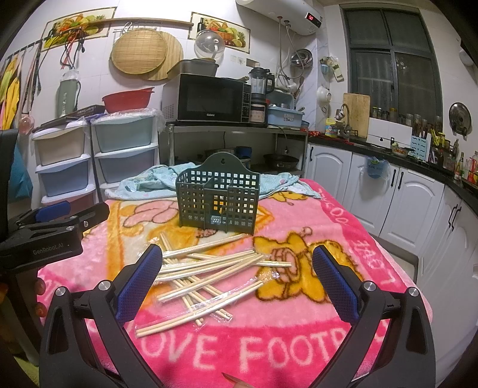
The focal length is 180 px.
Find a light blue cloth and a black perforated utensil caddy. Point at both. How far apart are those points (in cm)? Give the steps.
Light blue cloth: at (155, 184), depth ≈ 58.5 cm
Black perforated utensil caddy: at (218, 193), depth ≈ 36.6 cm
Offset in the image plane ≈ 24.6 cm
Depth offset = 58.5 - 36.6 = 21.9 cm
Total distance = √(offset in the image plane² + depth offset²) = √(24.6² + 21.9²) = 32.9 cm
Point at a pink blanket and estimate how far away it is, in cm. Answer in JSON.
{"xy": [284, 332], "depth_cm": 18.2}
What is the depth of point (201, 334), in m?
0.177
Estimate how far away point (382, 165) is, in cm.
96.7
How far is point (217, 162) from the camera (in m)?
0.420
